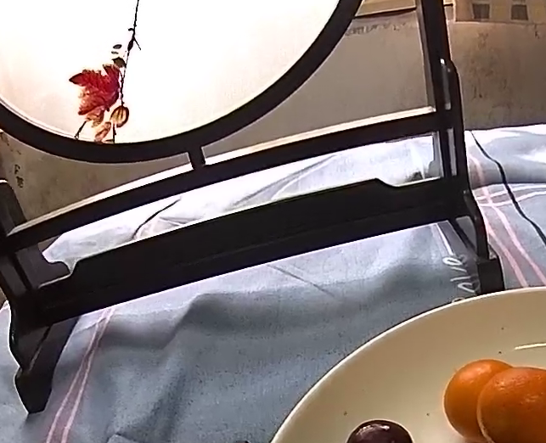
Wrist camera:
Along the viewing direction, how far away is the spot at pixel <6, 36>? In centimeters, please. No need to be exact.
About 31 centimeters

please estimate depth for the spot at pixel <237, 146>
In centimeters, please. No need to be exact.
About 107 centimeters

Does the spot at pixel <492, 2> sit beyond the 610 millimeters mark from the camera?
Yep

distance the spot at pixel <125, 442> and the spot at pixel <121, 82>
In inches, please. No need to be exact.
About 9 inches

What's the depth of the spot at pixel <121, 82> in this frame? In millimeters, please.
About 330 millimeters

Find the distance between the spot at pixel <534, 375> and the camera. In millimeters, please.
About 158 millimeters

